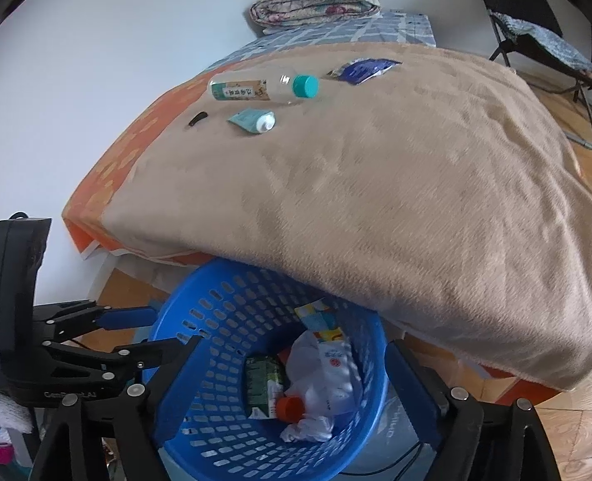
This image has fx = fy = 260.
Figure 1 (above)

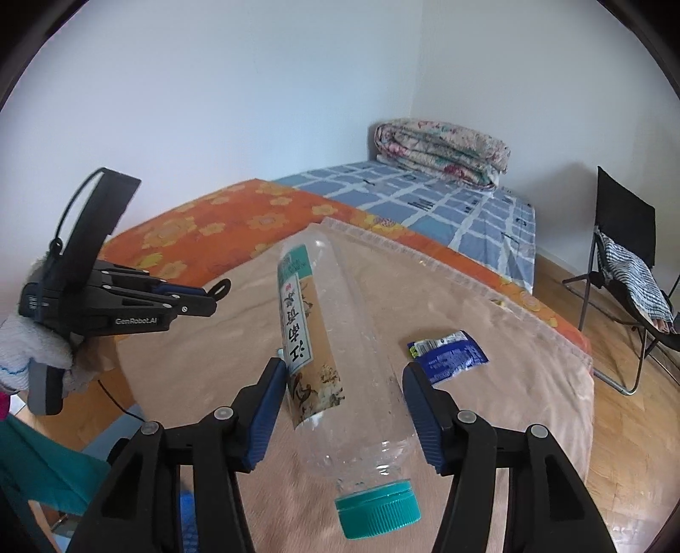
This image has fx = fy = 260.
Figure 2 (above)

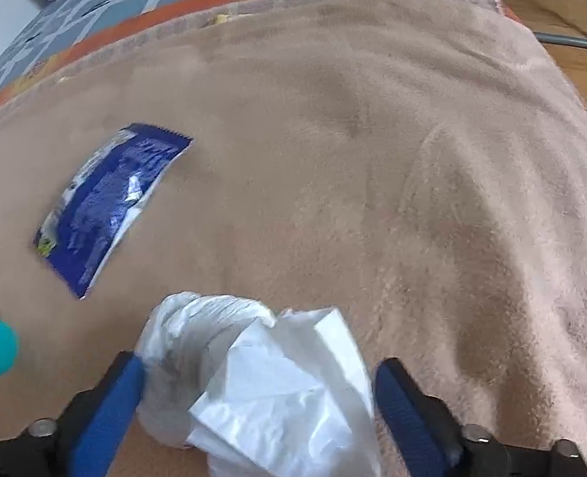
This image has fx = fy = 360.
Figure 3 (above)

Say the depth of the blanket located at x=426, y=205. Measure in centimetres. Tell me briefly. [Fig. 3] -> Roughly 14.9 centimeters.
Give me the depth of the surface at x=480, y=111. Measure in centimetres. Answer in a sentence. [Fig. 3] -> It's roughly 16.8 centimeters from the lens.
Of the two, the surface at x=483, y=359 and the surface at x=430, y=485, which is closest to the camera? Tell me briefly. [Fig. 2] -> Should be the surface at x=430, y=485.
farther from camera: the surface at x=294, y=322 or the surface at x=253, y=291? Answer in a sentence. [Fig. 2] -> It's the surface at x=253, y=291.
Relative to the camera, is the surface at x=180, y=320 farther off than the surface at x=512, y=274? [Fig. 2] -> no
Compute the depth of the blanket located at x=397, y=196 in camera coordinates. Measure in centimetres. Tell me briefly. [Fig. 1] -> 18.4 centimeters or so.
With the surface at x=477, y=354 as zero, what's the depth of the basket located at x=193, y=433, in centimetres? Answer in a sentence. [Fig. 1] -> It's 5.7 centimeters farther away.
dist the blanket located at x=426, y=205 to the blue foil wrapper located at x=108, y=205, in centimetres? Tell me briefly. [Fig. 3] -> About 15.4 centimeters.
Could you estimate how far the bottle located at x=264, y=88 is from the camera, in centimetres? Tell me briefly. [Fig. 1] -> Looks like 29.2 centimeters.
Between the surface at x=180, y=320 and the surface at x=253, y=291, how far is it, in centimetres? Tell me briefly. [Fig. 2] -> roughly 12.4 centimeters
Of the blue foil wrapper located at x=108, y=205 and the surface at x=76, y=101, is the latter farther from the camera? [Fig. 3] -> yes
